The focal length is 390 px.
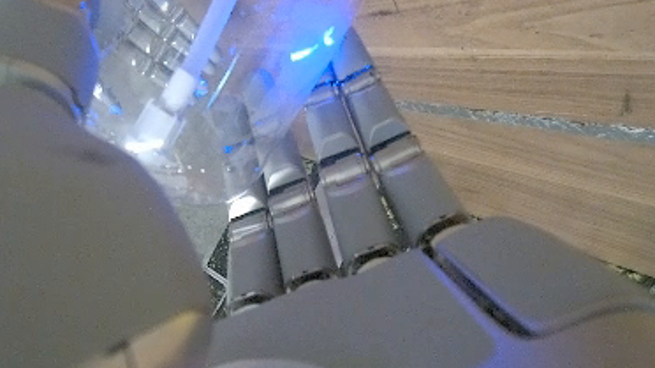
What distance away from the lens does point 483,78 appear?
1.079 ft

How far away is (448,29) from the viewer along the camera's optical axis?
0.991 ft

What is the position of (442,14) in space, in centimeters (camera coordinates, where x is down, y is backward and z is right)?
(-11.2, -29.2, 8.1)

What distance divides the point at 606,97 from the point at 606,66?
0.099 feet

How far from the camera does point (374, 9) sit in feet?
1.079

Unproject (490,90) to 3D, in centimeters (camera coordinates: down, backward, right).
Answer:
(-7.1, -33.8, 13.3)

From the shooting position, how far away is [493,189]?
1.629 ft

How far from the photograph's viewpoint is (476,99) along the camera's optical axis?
0.359m

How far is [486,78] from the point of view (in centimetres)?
32.7

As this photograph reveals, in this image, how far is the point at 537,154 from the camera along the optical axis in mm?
379

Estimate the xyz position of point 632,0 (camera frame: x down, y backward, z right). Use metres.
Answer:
(-0.086, -0.217, 0.155)

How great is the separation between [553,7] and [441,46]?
92 mm

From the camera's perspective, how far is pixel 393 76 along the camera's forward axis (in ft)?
1.314

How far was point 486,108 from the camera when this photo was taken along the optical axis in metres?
0.360

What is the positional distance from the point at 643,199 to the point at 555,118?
0.363 feet

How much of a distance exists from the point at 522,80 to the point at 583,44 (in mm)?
55

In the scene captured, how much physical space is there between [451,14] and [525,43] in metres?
0.052
